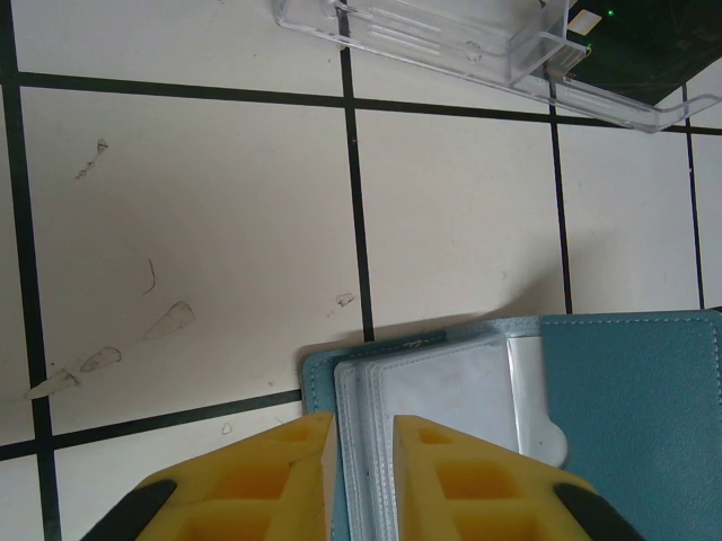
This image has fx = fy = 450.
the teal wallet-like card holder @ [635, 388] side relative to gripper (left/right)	right
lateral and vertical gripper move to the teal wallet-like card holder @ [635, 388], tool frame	0.097 metres to the right, 0.035 metres down
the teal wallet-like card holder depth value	0.158 metres
